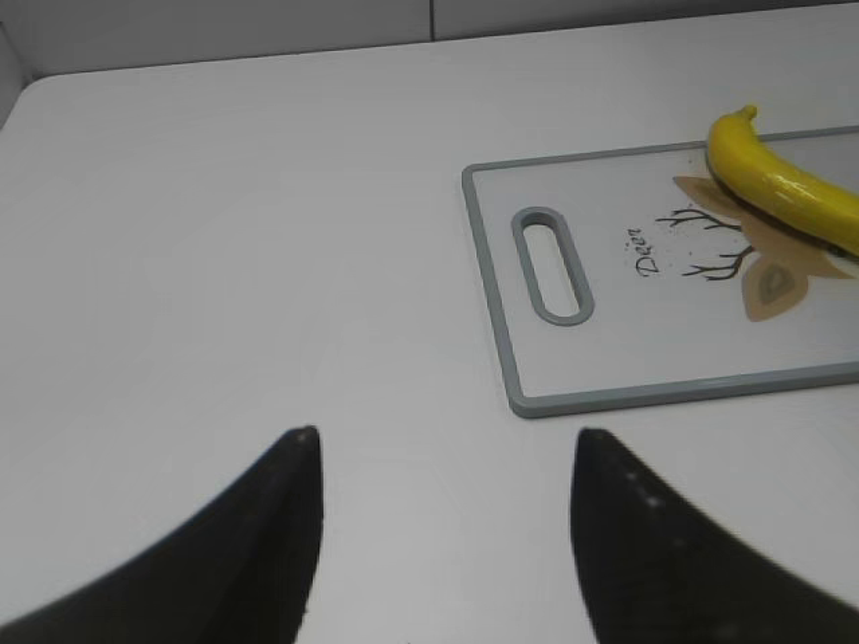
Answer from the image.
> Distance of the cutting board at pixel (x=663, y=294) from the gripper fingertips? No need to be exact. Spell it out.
three hundred forty-seven millimetres
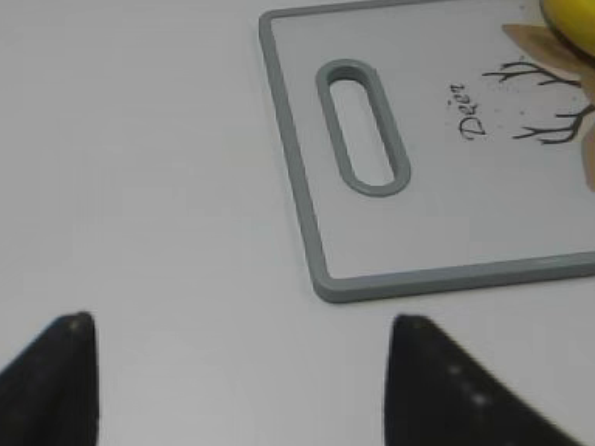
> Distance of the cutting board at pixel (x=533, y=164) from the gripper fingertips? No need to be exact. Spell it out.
three hundred fifty-five millimetres
